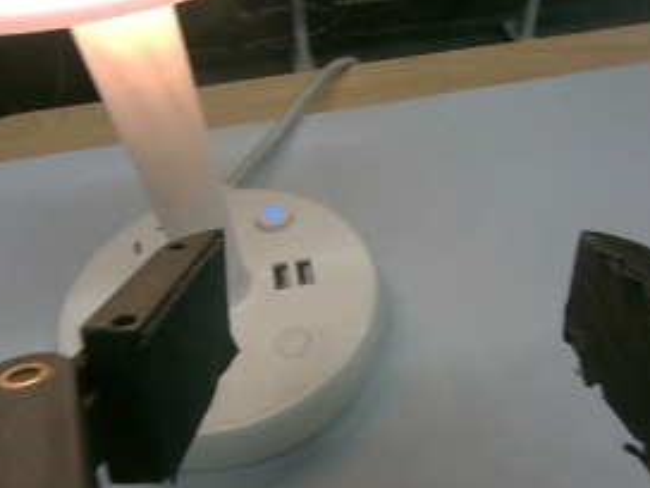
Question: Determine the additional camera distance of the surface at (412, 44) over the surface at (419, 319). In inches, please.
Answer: 59

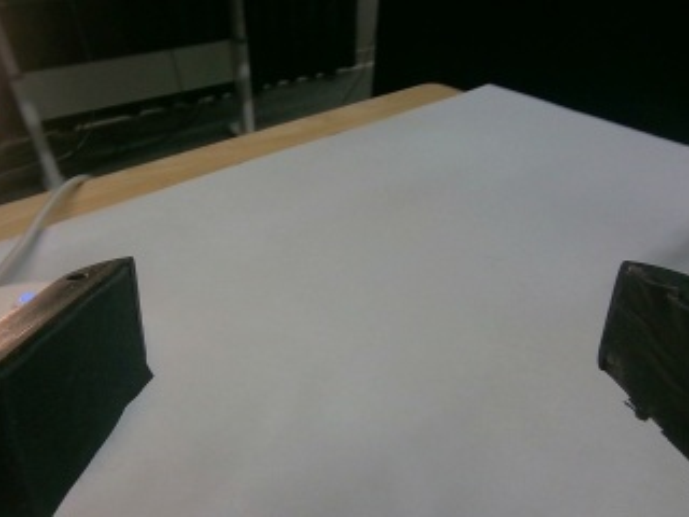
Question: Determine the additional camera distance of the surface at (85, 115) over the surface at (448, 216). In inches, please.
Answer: 52

